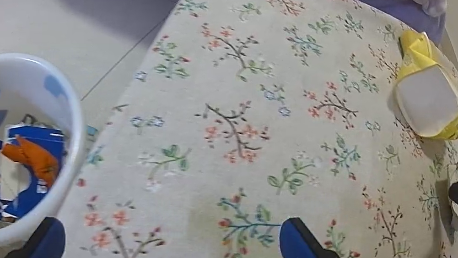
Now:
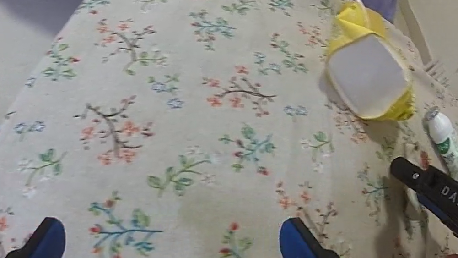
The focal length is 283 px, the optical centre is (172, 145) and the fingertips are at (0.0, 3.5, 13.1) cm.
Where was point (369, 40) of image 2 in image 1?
[433, 69]
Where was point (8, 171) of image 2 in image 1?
[127, 164]
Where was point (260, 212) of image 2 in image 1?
[351, 211]
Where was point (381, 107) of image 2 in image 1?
[436, 128]
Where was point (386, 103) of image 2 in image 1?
[440, 125]
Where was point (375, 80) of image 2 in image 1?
[434, 104]
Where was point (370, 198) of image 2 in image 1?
[425, 205]
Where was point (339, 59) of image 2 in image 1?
[408, 84]
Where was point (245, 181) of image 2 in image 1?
[340, 184]
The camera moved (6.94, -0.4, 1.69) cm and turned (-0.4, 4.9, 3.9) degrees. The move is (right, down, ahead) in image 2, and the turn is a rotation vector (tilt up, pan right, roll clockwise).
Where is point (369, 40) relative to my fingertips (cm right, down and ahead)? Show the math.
Same point in image 1: (433, 69)
Lens distortion: too large to triangulate
Depth by eye ≈ 18.5 cm
Right of the camera ≈ 16.8 cm
Down from the camera ≈ -9.0 cm
Offset = (right, down, depth) − fingertips = (16.8, -9.0, 18.5) − (0.0, 3.5, 13.1) = (16.8, -12.5, 5.4) cm
Would closing now pinch that exact spot? no
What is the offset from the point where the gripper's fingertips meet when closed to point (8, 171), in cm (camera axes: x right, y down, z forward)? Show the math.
Same point in image 1: (127, 164)
Lens distortion: too large to triangulate
Depth by eye ≈ 17.7 cm
Right of the camera ≈ -11.7 cm
Down from the camera ≈ 1.9 cm
Offset = (right, down, depth) − fingertips = (-11.7, 1.9, 17.7) − (0.0, 3.5, 13.1) = (-11.7, -1.6, 4.6) cm
Would closing now pinch that exact spot? no
